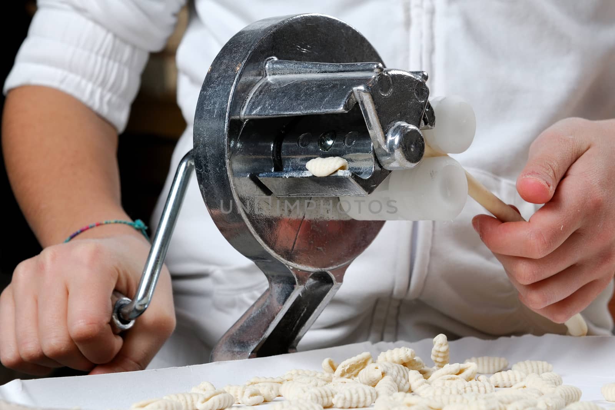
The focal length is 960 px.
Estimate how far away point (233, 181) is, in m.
0.456
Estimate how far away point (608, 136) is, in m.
0.516
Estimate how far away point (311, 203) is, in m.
0.487
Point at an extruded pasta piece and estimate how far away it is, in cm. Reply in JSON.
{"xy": [307, 374], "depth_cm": 48.1}
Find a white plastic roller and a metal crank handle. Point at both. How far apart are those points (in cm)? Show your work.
White plastic roller: at (415, 193), depth ≈ 46.5 cm
Metal crank handle: at (155, 251), depth ≈ 49.6 cm
Offset across the image ≈ 13.5 cm
Depth offset = 49.6 - 46.5 = 3.1 cm
Total distance = sqrt(offset across the image^2 + depth offset^2) = sqrt(13.5^2 + 3.1^2) = 13.9 cm
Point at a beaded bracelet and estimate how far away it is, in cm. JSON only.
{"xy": [133, 224], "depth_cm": 60.7}
